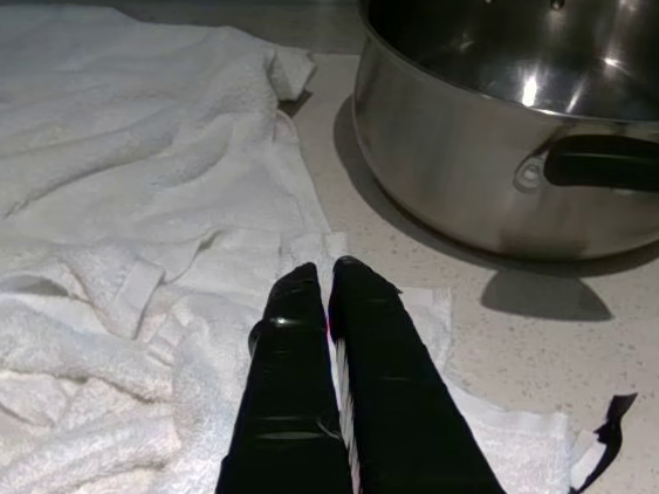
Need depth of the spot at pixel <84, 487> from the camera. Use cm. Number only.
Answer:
30.5
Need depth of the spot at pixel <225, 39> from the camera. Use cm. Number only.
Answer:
59.2
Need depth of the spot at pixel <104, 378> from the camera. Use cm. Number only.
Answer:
34.7
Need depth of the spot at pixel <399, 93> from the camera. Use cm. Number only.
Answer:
42.3
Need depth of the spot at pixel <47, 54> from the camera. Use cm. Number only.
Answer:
57.7
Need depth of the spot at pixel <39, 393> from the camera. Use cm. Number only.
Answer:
34.2
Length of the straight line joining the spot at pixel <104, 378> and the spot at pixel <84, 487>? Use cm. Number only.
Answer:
5.7
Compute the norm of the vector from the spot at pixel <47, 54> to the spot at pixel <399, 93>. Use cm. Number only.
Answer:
30.3
